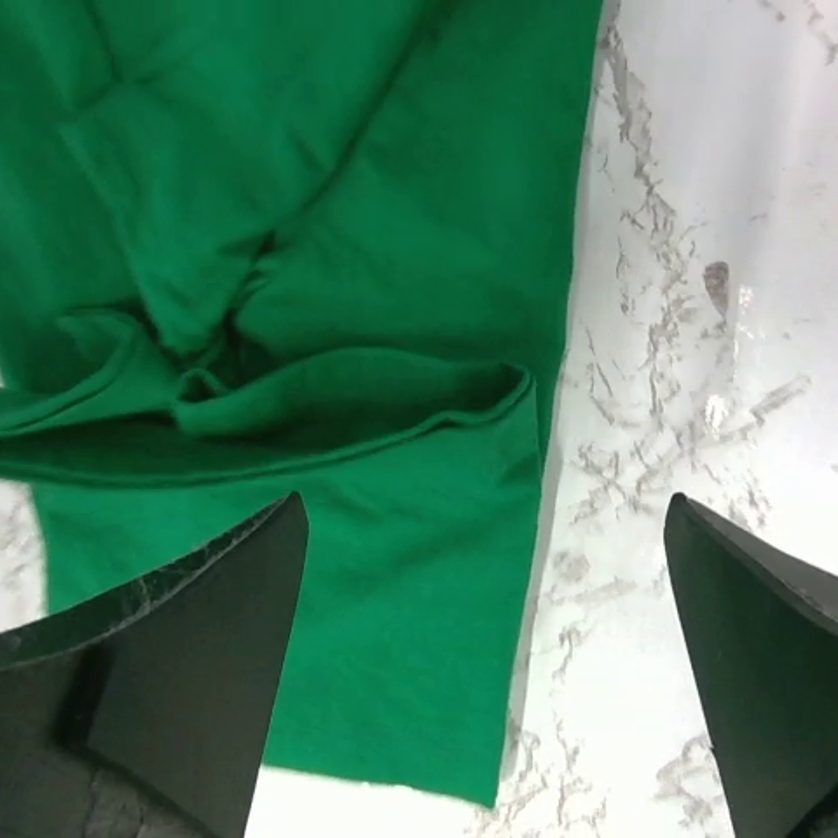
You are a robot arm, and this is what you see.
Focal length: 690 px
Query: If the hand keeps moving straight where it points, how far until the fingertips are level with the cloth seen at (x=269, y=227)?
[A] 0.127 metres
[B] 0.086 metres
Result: B
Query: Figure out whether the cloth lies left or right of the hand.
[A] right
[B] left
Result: B
